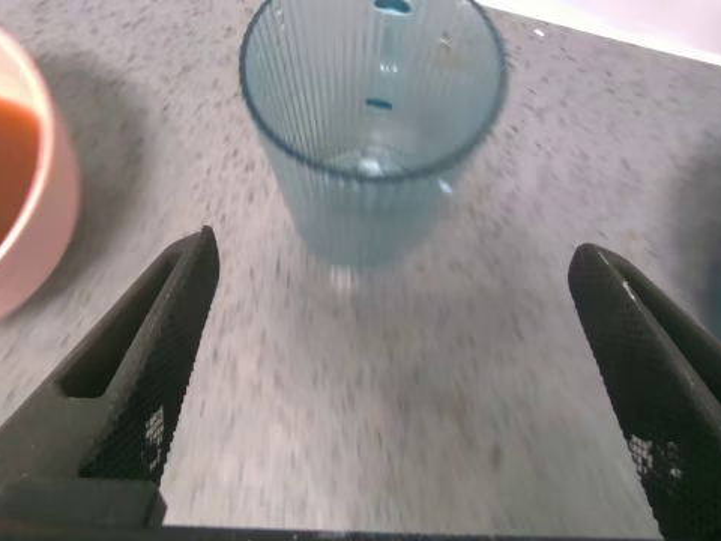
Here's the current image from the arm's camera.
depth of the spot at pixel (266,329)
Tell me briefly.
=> Depth: 235 mm.
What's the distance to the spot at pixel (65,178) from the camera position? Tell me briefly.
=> 193 mm, roughly.
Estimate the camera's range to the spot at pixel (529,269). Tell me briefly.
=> Roughly 252 mm from the viewpoint.
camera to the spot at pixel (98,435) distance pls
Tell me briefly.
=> 67 mm from the camera.
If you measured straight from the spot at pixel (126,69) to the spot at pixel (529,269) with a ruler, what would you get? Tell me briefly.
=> Roughly 250 mm.
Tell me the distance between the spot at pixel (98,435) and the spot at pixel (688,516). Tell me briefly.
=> roughly 92 mm
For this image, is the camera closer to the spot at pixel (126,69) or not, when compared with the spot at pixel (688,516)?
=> no
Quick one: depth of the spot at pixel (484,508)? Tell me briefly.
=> Around 215 mm.
